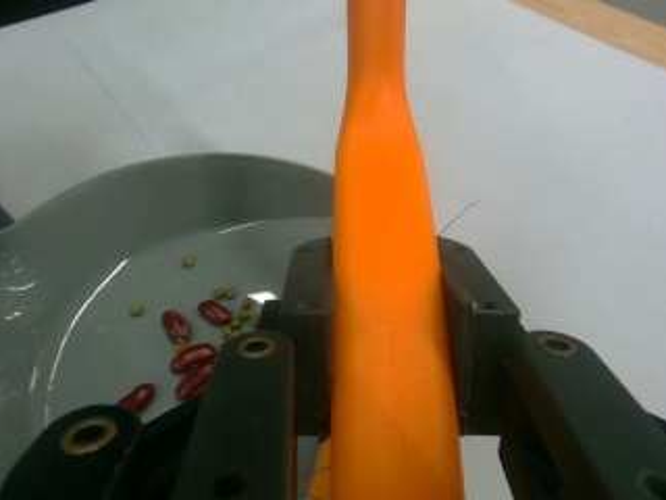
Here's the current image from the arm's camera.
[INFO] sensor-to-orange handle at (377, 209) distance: 3.9 inches
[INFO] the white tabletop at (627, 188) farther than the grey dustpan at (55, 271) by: 1.6 inches
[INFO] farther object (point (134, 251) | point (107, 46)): point (107, 46)
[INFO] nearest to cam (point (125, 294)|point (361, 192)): point (361, 192)
